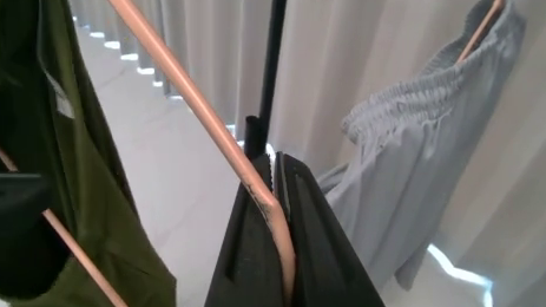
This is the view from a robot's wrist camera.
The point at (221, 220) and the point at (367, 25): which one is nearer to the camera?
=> the point at (367, 25)
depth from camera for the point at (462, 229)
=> ~4.0 ft
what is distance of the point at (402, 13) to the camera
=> ~3.6 ft
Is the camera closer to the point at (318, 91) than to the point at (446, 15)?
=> no
